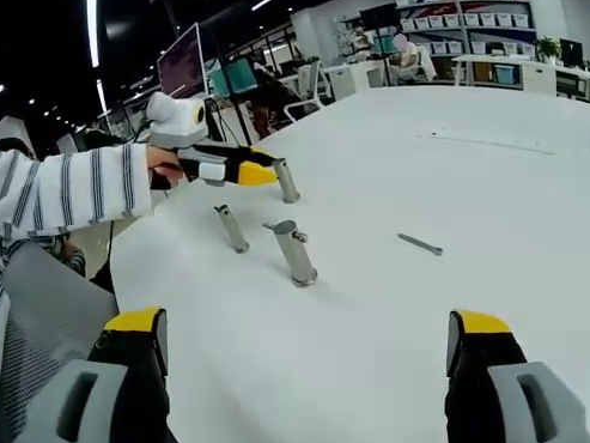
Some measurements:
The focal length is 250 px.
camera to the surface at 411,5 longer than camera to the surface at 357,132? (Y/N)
Y
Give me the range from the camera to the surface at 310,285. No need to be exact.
231 mm
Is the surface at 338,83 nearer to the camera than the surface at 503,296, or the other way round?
the surface at 503,296
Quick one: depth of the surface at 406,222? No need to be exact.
259 mm
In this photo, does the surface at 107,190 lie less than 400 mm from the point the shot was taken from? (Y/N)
Y
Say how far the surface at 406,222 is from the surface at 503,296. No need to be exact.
136 mm
